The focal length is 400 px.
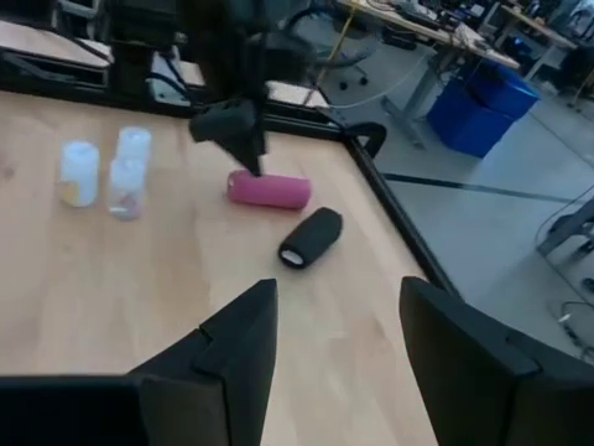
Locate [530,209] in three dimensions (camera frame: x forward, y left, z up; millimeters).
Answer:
(3087, -1820, 101)

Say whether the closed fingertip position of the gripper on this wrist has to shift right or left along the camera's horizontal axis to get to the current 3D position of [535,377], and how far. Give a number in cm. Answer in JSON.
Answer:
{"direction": "right", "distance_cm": 2.3}

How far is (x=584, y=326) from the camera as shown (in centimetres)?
225.3

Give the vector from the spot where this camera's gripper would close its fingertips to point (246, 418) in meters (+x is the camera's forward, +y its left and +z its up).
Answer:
(-0.037, 0.020, -0.016)

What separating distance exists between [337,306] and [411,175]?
2.431 metres

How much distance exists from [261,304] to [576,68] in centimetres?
615.8

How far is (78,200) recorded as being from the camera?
40.0cm

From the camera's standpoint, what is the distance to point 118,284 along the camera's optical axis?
364 mm

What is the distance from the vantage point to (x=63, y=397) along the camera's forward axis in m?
0.035

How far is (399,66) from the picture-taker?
4.289 meters

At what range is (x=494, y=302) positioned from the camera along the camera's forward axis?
2093 millimetres

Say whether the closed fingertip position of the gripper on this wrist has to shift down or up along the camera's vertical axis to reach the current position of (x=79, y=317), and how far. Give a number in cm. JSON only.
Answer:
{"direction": "down", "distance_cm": 5.9}

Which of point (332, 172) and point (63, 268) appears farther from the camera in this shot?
point (332, 172)

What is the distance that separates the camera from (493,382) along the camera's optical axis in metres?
0.063

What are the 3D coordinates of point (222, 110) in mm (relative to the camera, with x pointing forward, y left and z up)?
(346, 65, 97)

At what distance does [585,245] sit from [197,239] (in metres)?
3.369

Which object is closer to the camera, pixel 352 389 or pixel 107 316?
pixel 107 316

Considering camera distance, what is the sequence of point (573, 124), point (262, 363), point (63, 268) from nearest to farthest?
point (262, 363), point (63, 268), point (573, 124)

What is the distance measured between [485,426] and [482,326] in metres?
0.017

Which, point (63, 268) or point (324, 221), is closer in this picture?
point (63, 268)

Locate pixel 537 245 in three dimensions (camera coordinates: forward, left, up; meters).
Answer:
(2.727, -1.661, -0.158)

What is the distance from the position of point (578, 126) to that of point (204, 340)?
20.735 ft

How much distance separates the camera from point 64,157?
1.242 feet

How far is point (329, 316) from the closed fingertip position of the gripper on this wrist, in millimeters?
332

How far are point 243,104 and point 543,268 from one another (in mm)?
2761

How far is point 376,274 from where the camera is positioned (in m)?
0.508

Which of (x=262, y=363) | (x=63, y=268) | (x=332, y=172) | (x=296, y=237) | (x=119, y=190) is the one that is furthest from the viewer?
(x=332, y=172)
